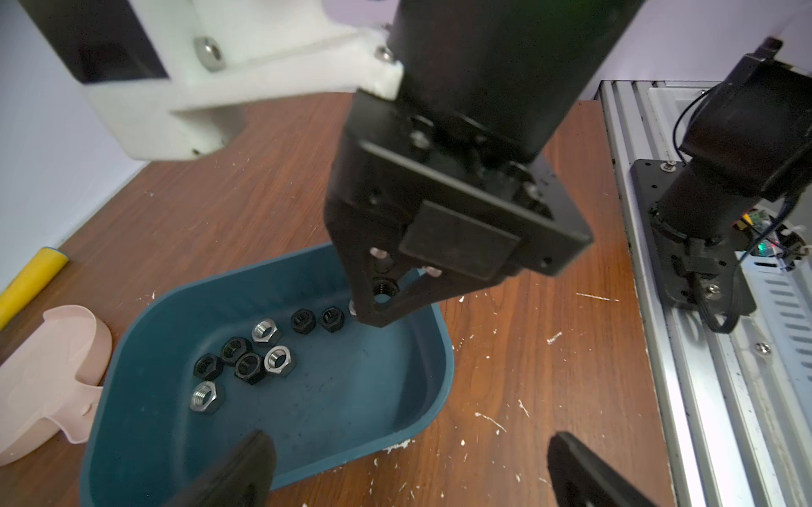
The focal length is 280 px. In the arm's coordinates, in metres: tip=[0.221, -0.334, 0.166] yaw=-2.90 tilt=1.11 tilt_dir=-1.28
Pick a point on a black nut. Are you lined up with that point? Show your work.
Black nut: at (238, 345)
Going straight down, the gripper lands at: (427, 472)
Error right in the image ≈ -0.175 m
Error up in the image ≈ 0.097 m
Image right, in the arm's axes = (cos(yaw), sin(yaw)) = (cos(-2.90), sin(-2.90)) = (-0.971, -0.239)
Image up, in the arm's axes = (-sin(yaw), cos(yaw)) = (0.239, -0.971)
Move = error right × image right + error up × image up = -0.175 × (-0.971, -0.239) + 0.097 × (0.239, -0.971) = (0.193, -0.052) m
Target = tip + move = (0.221, -0.334) + (0.193, -0.052) = (0.414, -0.386) m
Distance to move = √(0.193² + (-0.052)²) = 0.200 m
Lined up (within 0.02 m)? 0.200 ≥ 0.02, so no
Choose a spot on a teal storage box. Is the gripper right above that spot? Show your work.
Teal storage box: at (362, 393)
Going straight down, the gripper lands at: (427, 472)
Error right in the image ≈ -0.054 m
Error up in the image ≈ 0.054 m
Image right, in the arm's axes = (cos(yaw), sin(yaw)) = (cos(-2.90), sin(-2.90)) = (-0.971, -0.239)
Image up, in the arm's axes = (-sin(yaw), cos(yaw)) = (0.239, -0.971)
Move = error right × image right + error up × image up = -0.054 × (-0.971, -0.239) + 0.054 × (0.239, -0.971) = (0.065, -0.040) m
Target = tip + move = (0.221, -0.334) + (0.065, -0.040) = (0.286, -0.374) m
Distance to move = √(0.065² + (-0.040)²) = 0.076 m
Lined up (within 0.02 m)? 0.076 ≥ 0.02, so no
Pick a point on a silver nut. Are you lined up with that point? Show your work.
Silver nut: at (207, 398)
Going straight down, the gripper lands at: (427, 472)
Error right in the image ≈ -0.194 m
Error up in the image ≈ 0.054 m
Image right, in the arm's axes = (cos(yaw), sin(yaw)) = (cos(-2.90), sin(-2.90)) = (-0.971, -0.239)
Image up, in the arm's axes = (-sin(yaw), cos(yaw)) = (0.239, -0.971)
Move = error right × image right + error up × image up = -0.194 × (-0.971, -0.239) + 0.054 × (0.239, -0.971) = (0.201, -0.006) m
Target = tip + move = (0.221, -0.334) + (0.201, -0.006) = (0.422, -0.340) m
Distance to move = √(0.201² + (-0.006)²) = 0.201 m
Lined up (within 0.02 m)? 0.201 ≥ 0.02, so no
